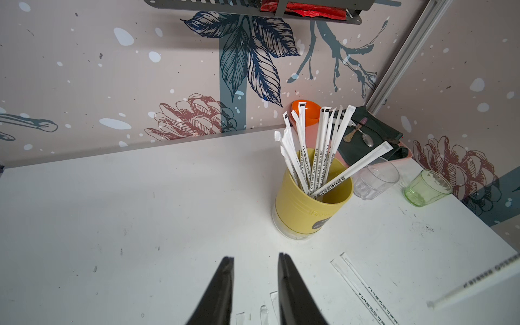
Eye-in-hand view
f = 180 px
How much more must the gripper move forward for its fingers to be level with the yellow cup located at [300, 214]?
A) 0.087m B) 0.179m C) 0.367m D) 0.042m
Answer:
B
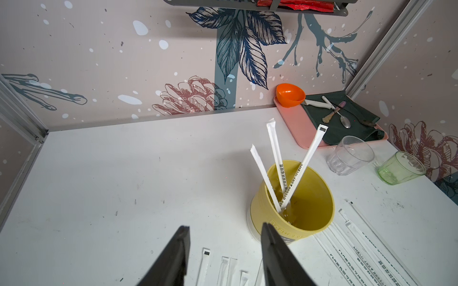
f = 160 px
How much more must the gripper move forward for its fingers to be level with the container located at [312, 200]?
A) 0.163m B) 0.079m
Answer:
A
